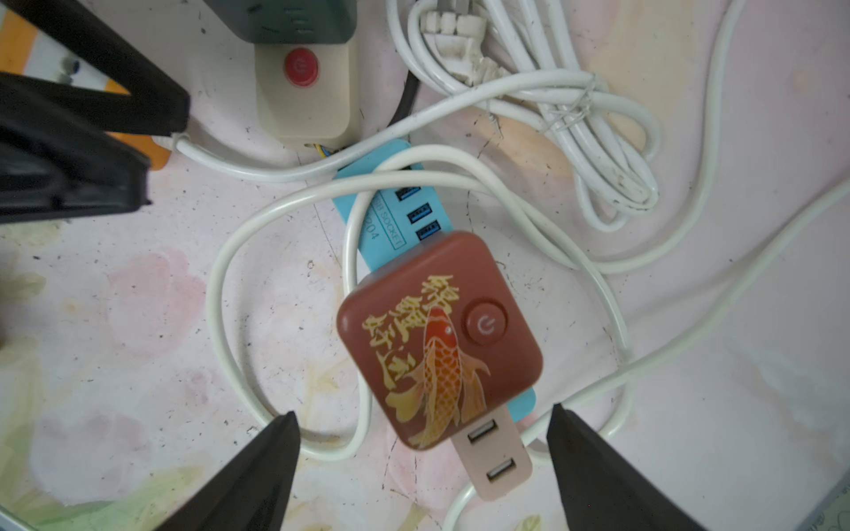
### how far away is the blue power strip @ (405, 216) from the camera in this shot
Approximately 6.1 inches.

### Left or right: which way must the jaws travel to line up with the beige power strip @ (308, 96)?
I'm going with left.

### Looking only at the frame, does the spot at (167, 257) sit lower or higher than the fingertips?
The spot at (167, 257) is higher in the frame.

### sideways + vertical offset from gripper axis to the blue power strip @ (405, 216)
The alignment correction needed for the blue power strip @ (405, 216) in the gripper frame is 0.4 inches to the left and 1.5 inches up.

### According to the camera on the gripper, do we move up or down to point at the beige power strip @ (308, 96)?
Shift up.

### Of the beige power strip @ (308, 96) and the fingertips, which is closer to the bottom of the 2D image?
The fingertips are closer to the bottom edge than the beige power strip @ (308, 96).

